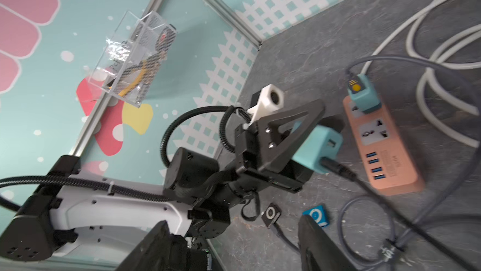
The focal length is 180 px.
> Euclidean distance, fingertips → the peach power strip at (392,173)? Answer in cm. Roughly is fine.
25 cm.
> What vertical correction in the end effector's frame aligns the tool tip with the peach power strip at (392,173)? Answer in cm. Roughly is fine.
Down by 6 cm.
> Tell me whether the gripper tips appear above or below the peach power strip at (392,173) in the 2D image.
Below.
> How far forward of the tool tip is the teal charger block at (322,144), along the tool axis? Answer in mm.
84 mm.
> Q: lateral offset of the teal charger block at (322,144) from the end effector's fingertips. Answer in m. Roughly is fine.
Right by 0.08 m.
